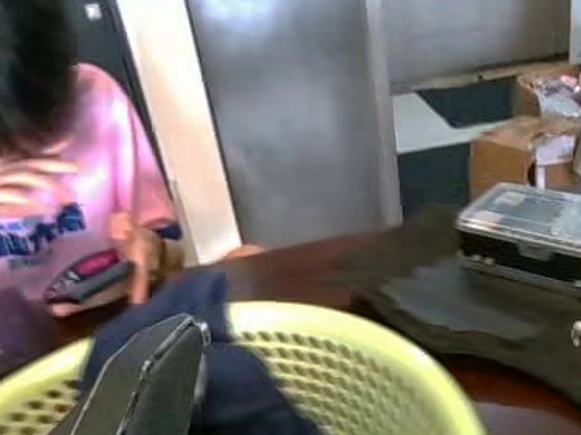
**Question:** Please estimate how far point (512, 191) lies from point (532, 311). Use centimeters. Digits only.
**Answer:** 13.0

**Question:** Please report the distance between the lens and point (89, 398). Use centimeters. Digits only.
**Answer:** 8.1

**Question:** How far does point (126, 363) sit from point (536, 124) in centimeters? Digits only.
**Answer:** 170.3

**Question:** Point (532, 311) or point (17, 177), farther from camera?
**Answer:** point (17, 177)

**Question:** Compute the depth of point (361, 412) in camera coordinates. Use centimeters. Digits only.
**Answer:** 35.7

**Question:** Who is nearer to the camera, point (512, 191) or point (126, 363)?
**Answer:** point (126, 363)

